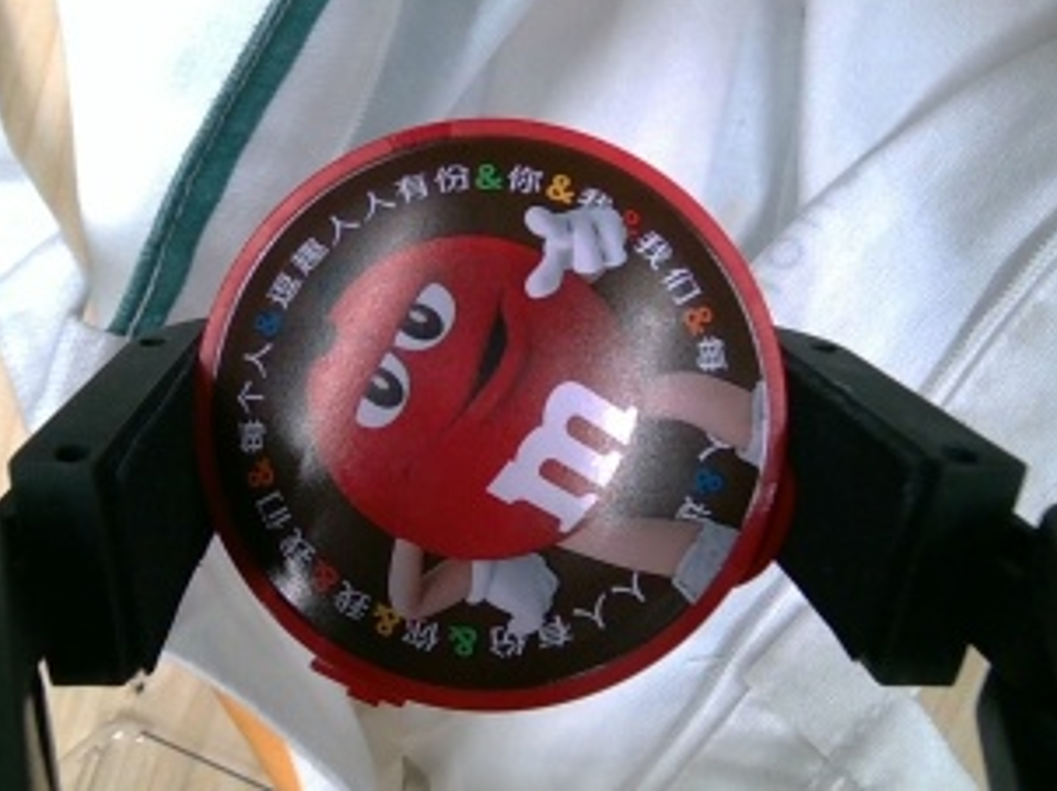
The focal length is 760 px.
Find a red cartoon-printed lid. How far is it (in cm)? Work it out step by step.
Location: (495, 397)
Edge pixels: (484, 120), (499, 708)
Size in pixels = sqrt((499 - 484)^2 + (708 - 120)^2) = 588 px
Real size ≈ 5.9 cm
Depth = focal length * real size / size in pixels = 760 * 5.9 / 588 = 7.6 cm
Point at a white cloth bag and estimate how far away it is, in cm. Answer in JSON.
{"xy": [901, 110], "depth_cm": 19.3}
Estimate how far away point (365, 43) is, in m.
0.152
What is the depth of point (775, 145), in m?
0.213
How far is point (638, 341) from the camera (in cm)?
7.5
